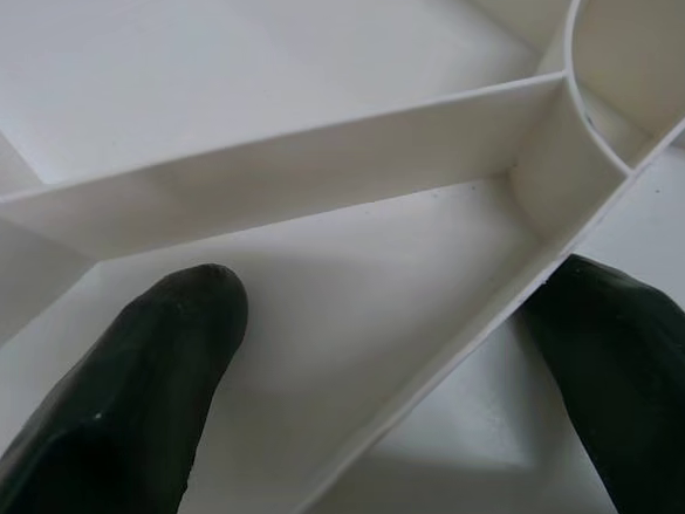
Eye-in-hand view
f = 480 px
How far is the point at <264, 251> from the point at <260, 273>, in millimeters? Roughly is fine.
Around 5 mm.
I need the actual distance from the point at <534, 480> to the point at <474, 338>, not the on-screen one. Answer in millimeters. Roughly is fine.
About 31 mm apart.
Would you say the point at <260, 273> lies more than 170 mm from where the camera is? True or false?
false
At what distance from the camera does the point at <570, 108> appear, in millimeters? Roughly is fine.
Somewhere near 79 mm.
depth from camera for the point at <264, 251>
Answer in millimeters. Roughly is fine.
Roughly 111 mm from the viewpoint.
